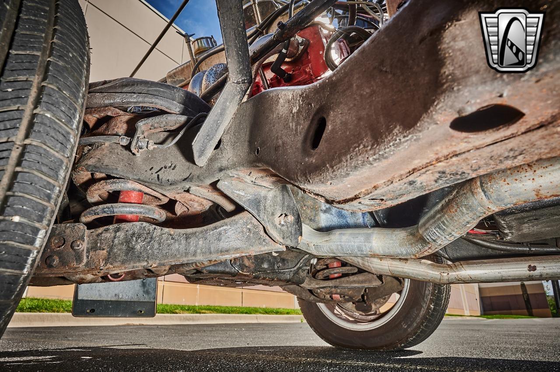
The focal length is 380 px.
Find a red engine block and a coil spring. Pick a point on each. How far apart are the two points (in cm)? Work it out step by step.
Red engine block: pixel (302, 64), depth ≈ 93.3 cm
Coil spring: pixel (125, 202), depth ≈ 70.1 cm
Difference across the image ≈ 47.0 cm
Depth difference = 93.3 - 70.1 = 23.2 cm
Straight-line distance = √(difference across the image² + depth difference²) = √(47.0² + 23.2²) = 52.4 cm
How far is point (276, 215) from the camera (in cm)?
64.7
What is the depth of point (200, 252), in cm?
66.1
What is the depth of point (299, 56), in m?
0.937
